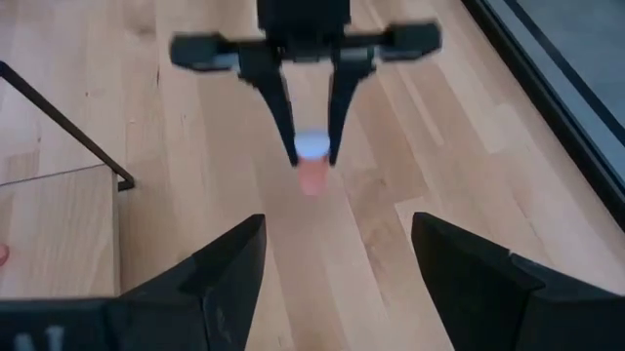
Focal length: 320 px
Would the white cap make it through a 0.4 inches-wide passage?

no

Checking: how far is the white cap from my camera right now (inches)? Roughly is fine.

Close to 9 inches.

